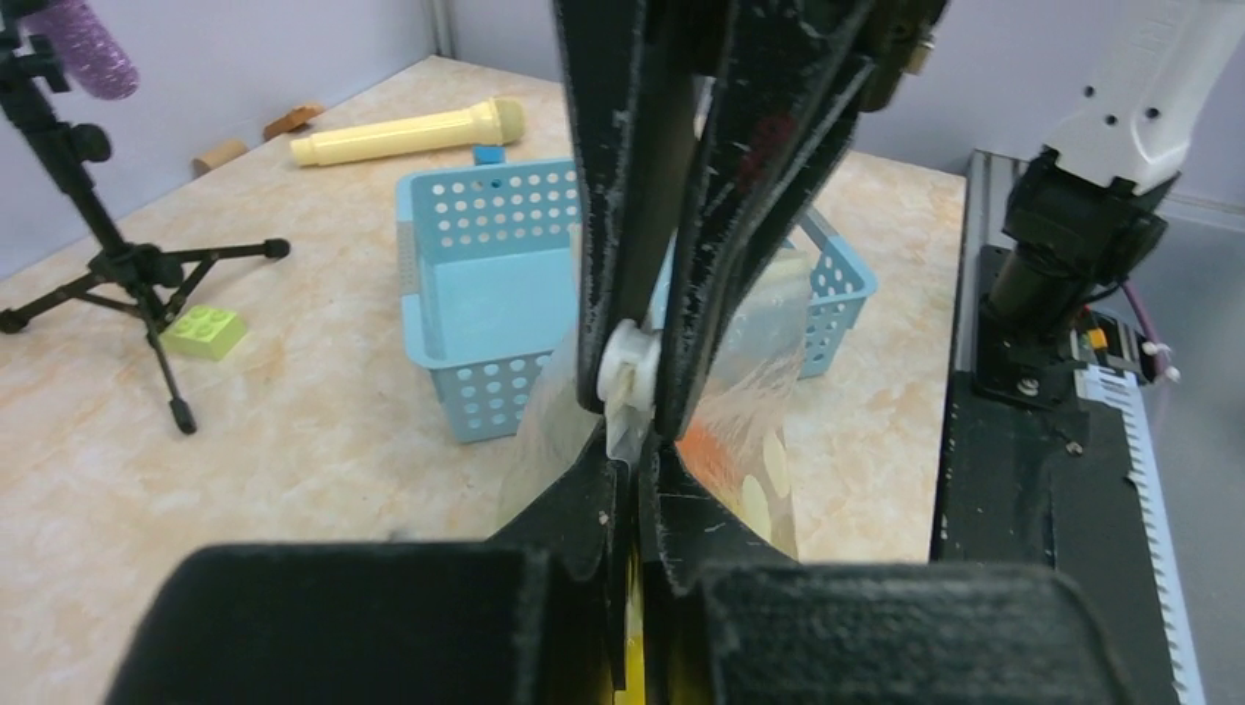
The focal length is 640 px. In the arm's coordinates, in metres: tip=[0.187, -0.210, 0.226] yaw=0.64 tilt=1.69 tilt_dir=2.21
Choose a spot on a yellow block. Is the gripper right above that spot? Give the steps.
Yellow block: pixel (204, 334)
Spot straight below the gripper: (632, 435)
Error right in the picture ≈ -0.296 m
Error up in the picture ≈ 0.232 m
Picture right, in the arm's axes = (cos(yaw), sin(yaw)) = (cos(0.64), sin(0.64)) = (0.802, 0.597)
Picture up, in the arm's axes = (-sin(yaw), cos(yaw)) = (-0.597, 0.802)
Move = error right × picture right + error up × picture up = -0.296 × (0.802, 0.597) + 0.232 × (-0.597, 0.802) = (-0.376, 0.009) m
Goal = tip + move = (0.187, -0.210) + (-0.376, 0.009) = (-0.189, -0.201) m
Length of the move = √((-0.376)² + 0.009²) = 0.376 m
Lined up (within 0.02 m)? 0.376 ≥ 0.02, so no
